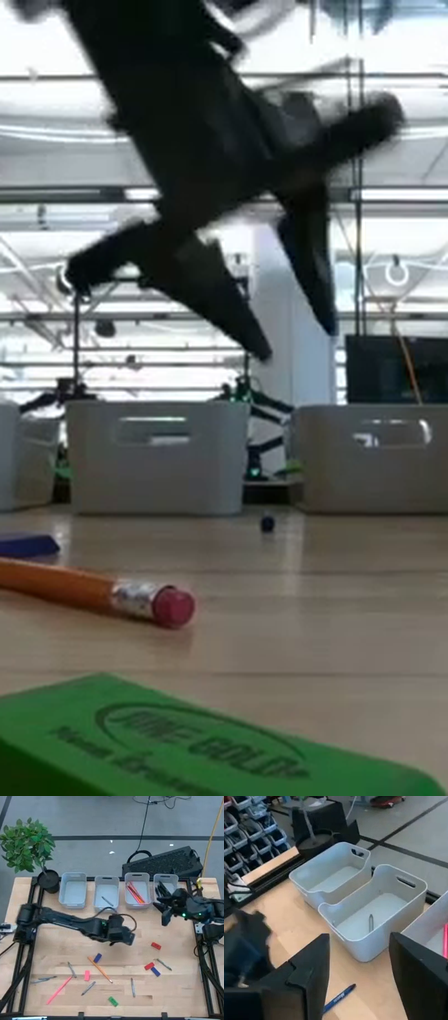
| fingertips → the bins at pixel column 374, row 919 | 401mm |
